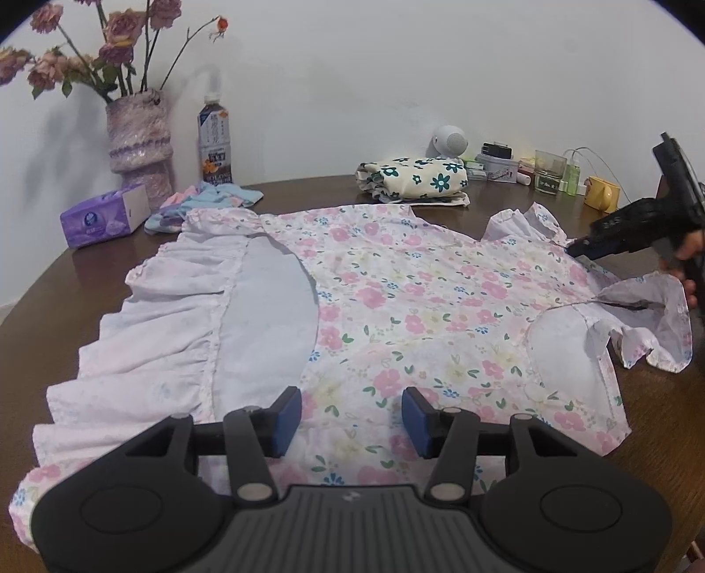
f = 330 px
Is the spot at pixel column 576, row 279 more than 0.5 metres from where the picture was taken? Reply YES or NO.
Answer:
NO
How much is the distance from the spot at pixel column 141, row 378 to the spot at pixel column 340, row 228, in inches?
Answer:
9.7 inches
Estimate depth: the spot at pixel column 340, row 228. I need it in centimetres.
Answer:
34.1 centimetres
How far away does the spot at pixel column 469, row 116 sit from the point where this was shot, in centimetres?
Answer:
69.5 centimetres
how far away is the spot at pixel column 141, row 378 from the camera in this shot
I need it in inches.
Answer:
6.6 inches
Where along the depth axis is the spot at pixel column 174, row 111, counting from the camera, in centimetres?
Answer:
50.8 centimetres
